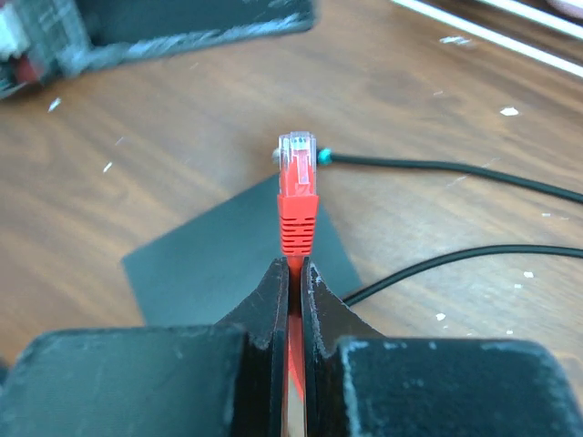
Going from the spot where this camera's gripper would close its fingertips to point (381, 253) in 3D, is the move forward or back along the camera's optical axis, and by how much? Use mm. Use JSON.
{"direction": "forward", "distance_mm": 119}

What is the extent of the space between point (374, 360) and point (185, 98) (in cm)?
32.3

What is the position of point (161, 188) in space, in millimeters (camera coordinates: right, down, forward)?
(-117, -31, 306)

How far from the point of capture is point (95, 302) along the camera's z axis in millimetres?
304

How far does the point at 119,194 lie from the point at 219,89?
0.13m

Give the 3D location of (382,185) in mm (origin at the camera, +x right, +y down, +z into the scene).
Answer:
(64, -30, 274)

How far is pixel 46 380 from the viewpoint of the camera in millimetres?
31

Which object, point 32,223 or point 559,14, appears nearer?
point 559,14

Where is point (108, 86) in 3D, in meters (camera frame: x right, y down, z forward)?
(-0.175, -0.126, 0.327)

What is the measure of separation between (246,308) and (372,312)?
0.19 metres

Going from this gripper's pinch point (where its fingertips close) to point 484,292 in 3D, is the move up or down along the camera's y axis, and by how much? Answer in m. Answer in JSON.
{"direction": "down", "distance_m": 0.031}

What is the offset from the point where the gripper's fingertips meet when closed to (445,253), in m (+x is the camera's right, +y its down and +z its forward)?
(0.109, 0.004, 0.112)

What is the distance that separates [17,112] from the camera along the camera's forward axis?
1.118 ft

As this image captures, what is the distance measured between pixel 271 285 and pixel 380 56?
0.795ft

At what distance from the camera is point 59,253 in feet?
1.04

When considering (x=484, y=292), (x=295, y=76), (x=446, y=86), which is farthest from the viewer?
(x=295, y=76)

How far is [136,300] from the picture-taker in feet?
0.89

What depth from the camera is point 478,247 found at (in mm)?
258

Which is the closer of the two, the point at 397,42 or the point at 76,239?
the point at 397,42

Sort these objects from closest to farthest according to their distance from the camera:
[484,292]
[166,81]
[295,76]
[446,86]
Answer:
[484,292], [446,86], [295,76], [166,81]

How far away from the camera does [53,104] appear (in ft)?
1.10

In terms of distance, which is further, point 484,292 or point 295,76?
point 295,76

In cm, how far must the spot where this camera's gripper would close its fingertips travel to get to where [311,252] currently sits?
10.4

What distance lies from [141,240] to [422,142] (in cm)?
24.2

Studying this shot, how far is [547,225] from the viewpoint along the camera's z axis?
0.825 ft

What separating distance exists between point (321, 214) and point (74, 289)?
228mm

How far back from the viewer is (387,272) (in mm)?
266
